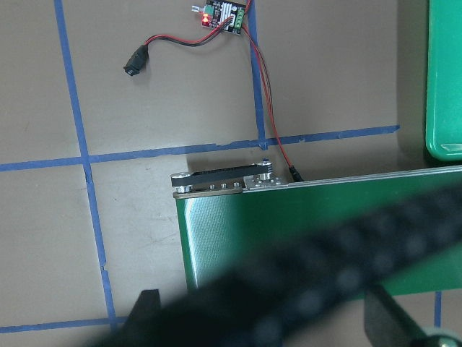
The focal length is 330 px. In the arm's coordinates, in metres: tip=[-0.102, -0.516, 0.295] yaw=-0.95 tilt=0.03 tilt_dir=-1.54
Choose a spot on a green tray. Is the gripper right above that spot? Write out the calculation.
Green tray: at (443, 136)
Spot straight below the gripper: (240, 198)
Gap right in the picture: about 0.275 m
Gap up in the picture: about 0.064 m
Picture right, in the arm's axes = (cos(yaw), sin(yaw)) = (cos(-0.95), sin(-0.95)) = (0.582, -0.813)
Picture up, in the arm's axes = (-sin(yaw), cos(yaw)) = (0.813, 0.582)
Move = gap right * picture right + gap up * picture up = 0.275 * (0.582, -0.813) + 0.064 * (0.813, 0.582) = (0.212, -0.186) m
Goal = tip + move = (-0.102, -0.516) + (0.212, -0.186) = (0.110, -0.702) m
Length of the move = sqrt(0.212^2 + (-0.186)^2) = 0.282 m
Lined up (within 0.02 m)? 0.282 >= 0.02, so no
